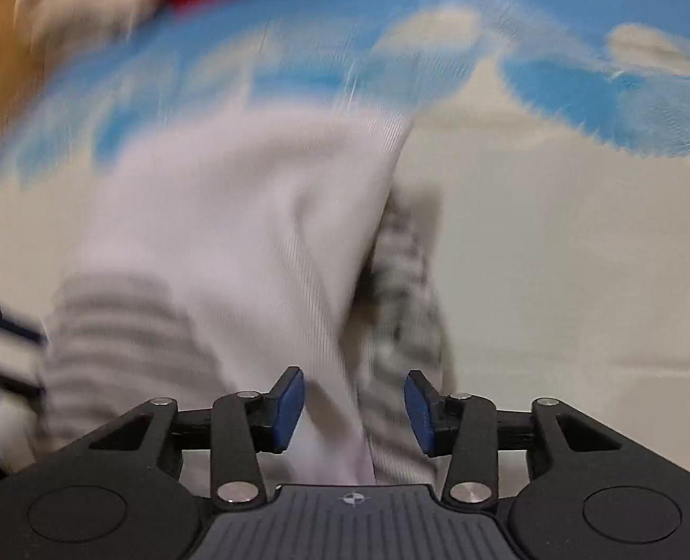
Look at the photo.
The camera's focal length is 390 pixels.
From where the camera sits, does the spot at (x=240, y=459) lie nearer than the spot at (x=29, y=233)? (yes/no)
Answer:
Yes.
Quick one: depth of the spot at (x=378, y=179)? Answer in a sentence.
Answer:
The distance from the camera to the spot at (x=378, y=179) is 192 millimetres.
how far away is the spot at (x=491, y=544) from the camera in this shot
Answer in a sentence.
Answer:
The spot at (x=491, y=544) is at a depth of 46 millimetres.
From this vantage point, how far off is the spot at (x=192, y=31)? Answer in a sentence.
Answer:
Along the camera's viewing axis, the spot at (x=192, y=31) is 664 millimetres out.
